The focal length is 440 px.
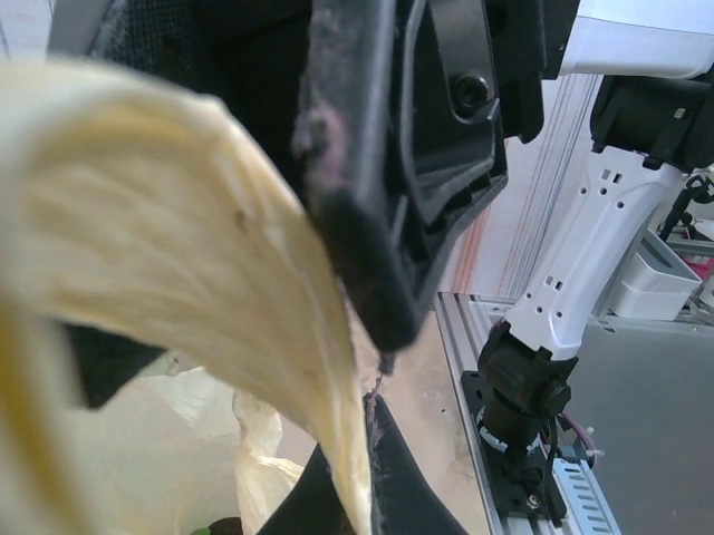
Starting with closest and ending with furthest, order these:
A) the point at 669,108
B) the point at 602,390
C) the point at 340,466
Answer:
the point at 340,466, the point at 669,108, the point at 602,390

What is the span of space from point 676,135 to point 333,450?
1.253ft

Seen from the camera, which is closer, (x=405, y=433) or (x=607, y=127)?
(x=607, y=127)

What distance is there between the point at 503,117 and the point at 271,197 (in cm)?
7.5

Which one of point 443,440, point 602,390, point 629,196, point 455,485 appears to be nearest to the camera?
point 629,196

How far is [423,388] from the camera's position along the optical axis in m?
0.57

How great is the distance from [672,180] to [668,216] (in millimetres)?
652

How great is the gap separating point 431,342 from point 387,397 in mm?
140

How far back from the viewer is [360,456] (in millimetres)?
73

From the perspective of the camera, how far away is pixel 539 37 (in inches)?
3.88

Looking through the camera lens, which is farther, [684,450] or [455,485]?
[684,450]

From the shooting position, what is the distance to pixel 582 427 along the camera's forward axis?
0.54 metres

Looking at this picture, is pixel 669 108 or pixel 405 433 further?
pixel 405 433

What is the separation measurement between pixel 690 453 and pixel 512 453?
23.9cm

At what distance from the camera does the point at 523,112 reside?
0.11 m

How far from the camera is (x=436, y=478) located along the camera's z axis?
0.45m

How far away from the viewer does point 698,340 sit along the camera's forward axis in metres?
0.74

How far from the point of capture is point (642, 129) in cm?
34.5

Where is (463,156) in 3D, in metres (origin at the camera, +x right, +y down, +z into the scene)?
(0.023, -0.022, 0.088)

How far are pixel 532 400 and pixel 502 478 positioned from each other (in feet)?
0.33

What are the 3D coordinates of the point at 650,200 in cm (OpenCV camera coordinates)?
(24.8, -5.4, 35.7)

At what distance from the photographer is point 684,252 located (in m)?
1.04

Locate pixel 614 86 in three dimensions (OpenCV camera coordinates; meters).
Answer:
(0.219, -0.149, 0.359)
